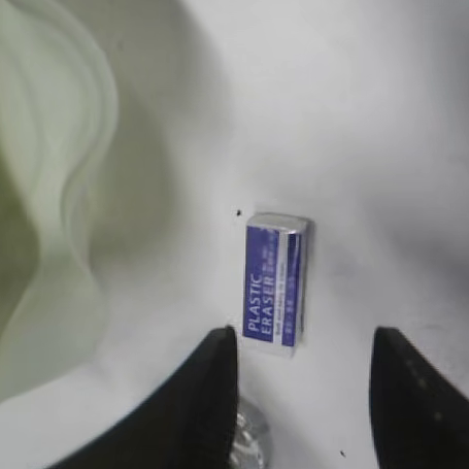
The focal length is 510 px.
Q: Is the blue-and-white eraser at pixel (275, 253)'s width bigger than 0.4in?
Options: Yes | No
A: Yes
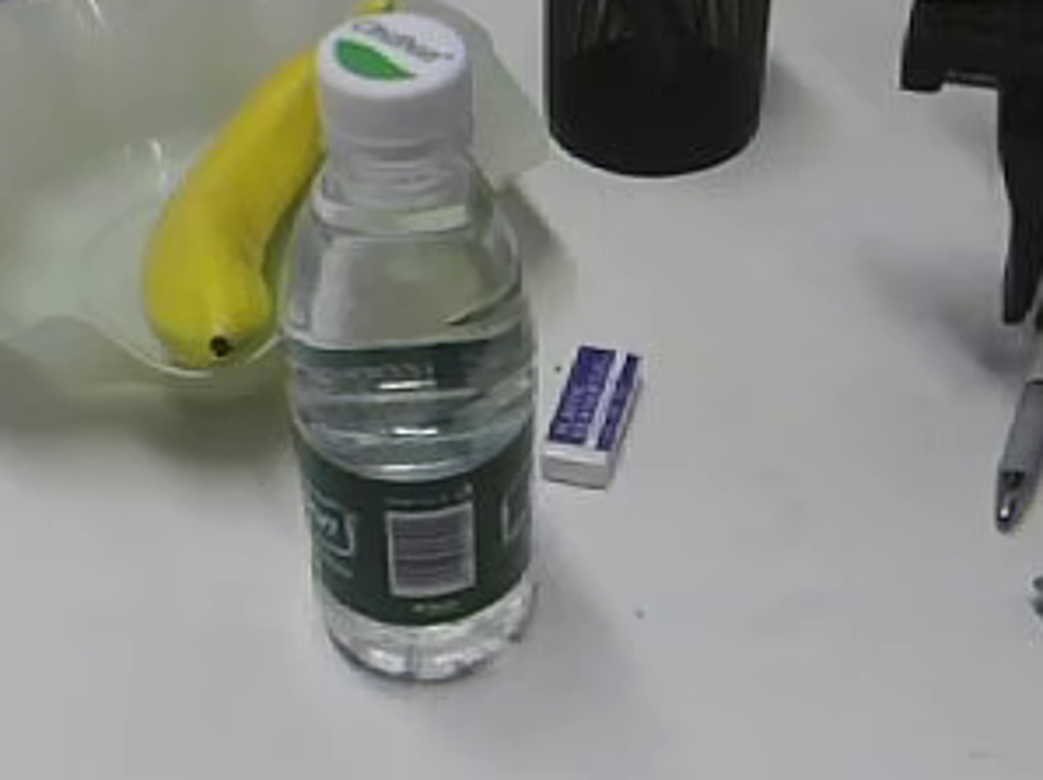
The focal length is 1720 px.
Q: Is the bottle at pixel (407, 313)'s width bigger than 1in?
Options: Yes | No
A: Yes
